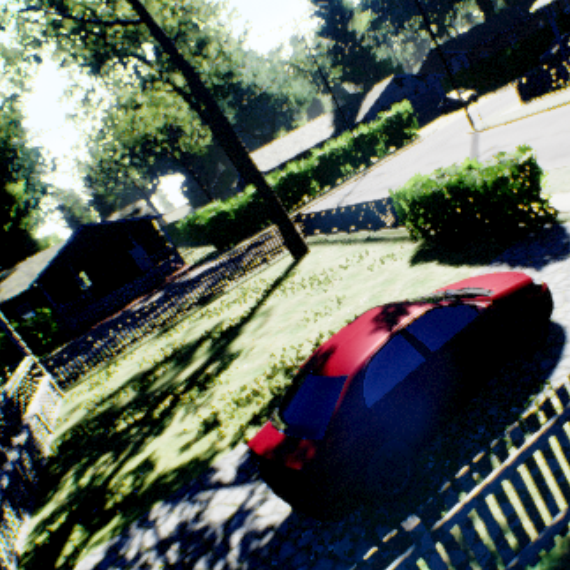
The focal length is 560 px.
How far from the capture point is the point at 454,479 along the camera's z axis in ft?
20.8

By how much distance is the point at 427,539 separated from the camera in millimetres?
4183

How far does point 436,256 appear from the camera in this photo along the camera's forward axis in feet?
47.2

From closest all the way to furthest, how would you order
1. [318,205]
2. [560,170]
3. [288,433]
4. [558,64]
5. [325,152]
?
[288,433], [560,170], [558,64], [318,205], [325,152]

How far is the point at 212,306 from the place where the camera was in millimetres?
25187

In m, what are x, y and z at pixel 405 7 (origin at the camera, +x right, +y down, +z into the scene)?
(16.11, -36.35, 72.90)

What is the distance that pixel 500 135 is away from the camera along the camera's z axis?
26.7 m

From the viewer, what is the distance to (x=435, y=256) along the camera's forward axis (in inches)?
570

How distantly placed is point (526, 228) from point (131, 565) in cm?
1000

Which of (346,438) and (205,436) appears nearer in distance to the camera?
(346,438)

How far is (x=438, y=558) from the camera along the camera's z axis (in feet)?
13.8

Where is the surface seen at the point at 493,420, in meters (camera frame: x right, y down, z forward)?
(2.68, 1.74, 6.87)

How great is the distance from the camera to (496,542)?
14.7 ft

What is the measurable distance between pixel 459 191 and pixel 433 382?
24.3 ft

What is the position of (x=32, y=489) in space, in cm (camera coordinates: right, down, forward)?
(-574, 480, 1426)

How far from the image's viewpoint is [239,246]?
134 ft

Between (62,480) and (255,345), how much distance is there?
5.58 metres

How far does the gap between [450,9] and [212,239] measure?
53.6 meters

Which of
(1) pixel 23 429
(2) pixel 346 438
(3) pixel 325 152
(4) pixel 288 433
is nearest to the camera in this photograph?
(2) pixel 346 438

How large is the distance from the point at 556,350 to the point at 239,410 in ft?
22.6

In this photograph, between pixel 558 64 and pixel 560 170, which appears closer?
pixel 560 170

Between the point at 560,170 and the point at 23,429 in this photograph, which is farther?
the point at 23,429

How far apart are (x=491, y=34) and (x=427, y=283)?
210ft
